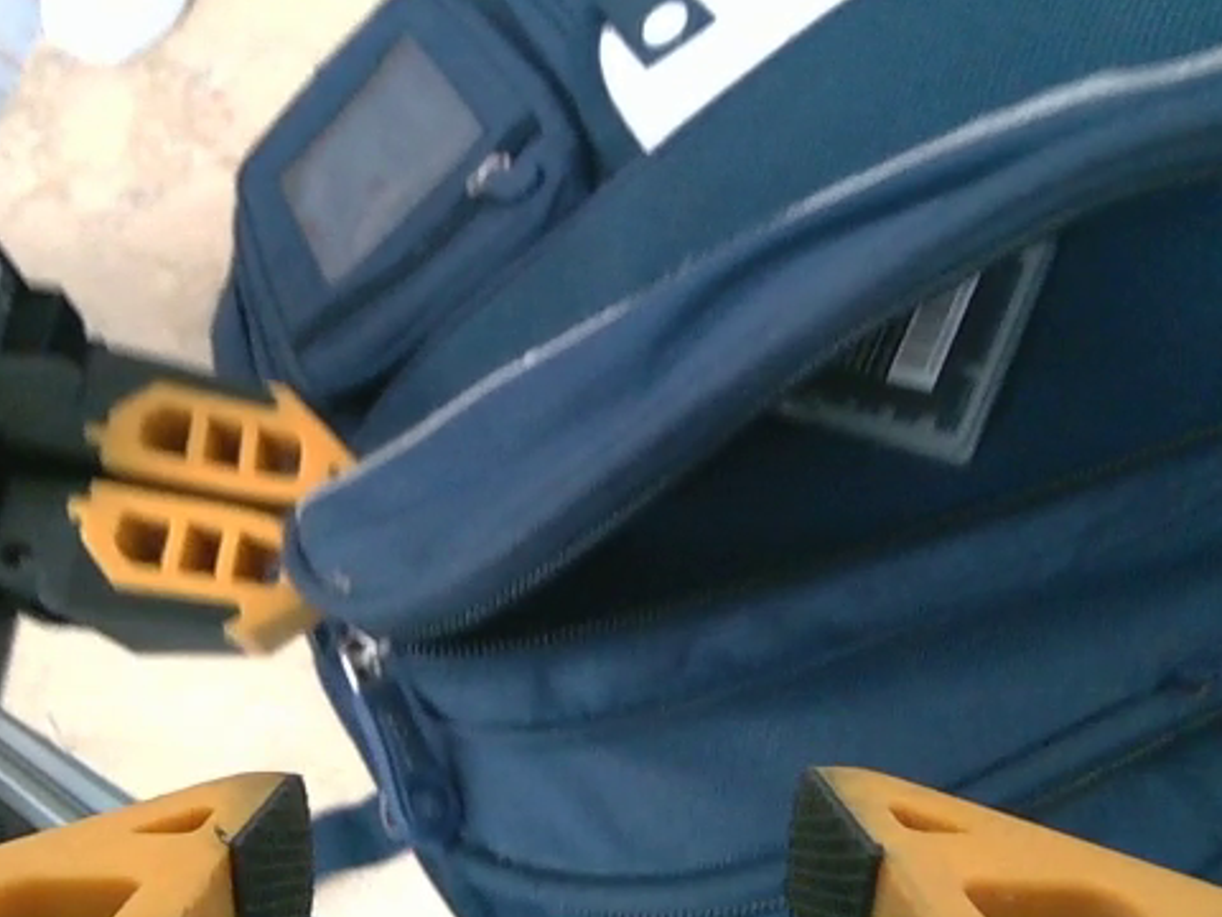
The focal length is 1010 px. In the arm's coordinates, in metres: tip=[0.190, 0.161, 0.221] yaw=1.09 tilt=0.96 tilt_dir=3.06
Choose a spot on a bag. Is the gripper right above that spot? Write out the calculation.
Bag: pixel (882, 398)
Going straight down, the gripper lands at: (859, 841)
Gap right in the image ≈ 0.015 m
Gap up in the image ≈ 0.088 m
Image right, in the arm's axes = (cos(yaw), sin(yaw)) = (cos(1.09), sin(1.09)) = (0.462, 0.887)
Image up, in the arm's axes = (-sin(yaw), cos(yaw)) = (-0.887, 0.462)
Move = gap right × image right + gap up × image up = 0.015 × (0.462, 0.887) + 0.088 × (-0.887, 0.462) = (-0.071, 0.054) m
New position = tip + move = (0.190, 0.161) + (-0.071, 0.054) = (0.119, 0.215) m
Distance to move = √((-0.071)² + 0.054²) = 0.089 m
Lined up (within 0.02 m)? 0.089 ≥ 0.02, so no
